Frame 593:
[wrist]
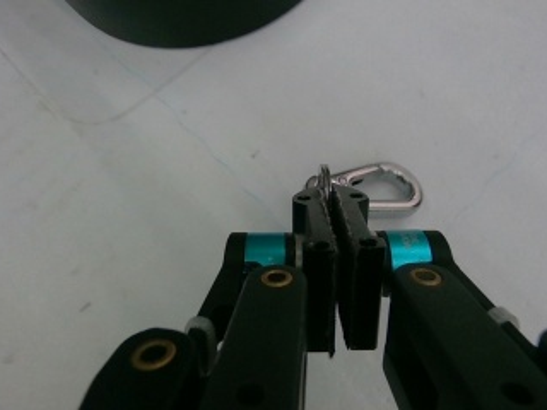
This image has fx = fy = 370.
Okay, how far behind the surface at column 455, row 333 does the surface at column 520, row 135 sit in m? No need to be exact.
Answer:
0.09 m.
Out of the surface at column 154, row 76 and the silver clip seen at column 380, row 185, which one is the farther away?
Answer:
The surface at column 154, row 76.
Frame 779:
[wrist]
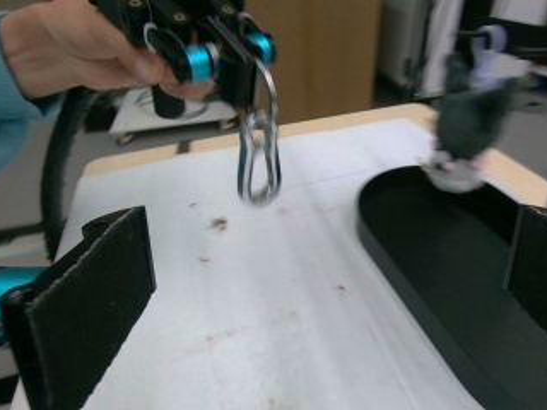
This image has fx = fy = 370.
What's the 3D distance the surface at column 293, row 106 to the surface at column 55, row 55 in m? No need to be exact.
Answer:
1.85 m.
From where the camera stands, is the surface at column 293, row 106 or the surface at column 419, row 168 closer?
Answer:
The surface at column 419, row 168.
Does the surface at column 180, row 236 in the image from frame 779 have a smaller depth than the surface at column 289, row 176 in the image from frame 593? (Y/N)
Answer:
N.
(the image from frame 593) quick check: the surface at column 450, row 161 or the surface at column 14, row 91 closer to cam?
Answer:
The surface at column 450, row 161.
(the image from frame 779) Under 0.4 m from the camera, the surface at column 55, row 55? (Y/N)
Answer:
Y.
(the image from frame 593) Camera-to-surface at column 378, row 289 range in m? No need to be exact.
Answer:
0.08 m.
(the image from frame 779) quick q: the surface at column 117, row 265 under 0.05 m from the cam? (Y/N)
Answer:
N.
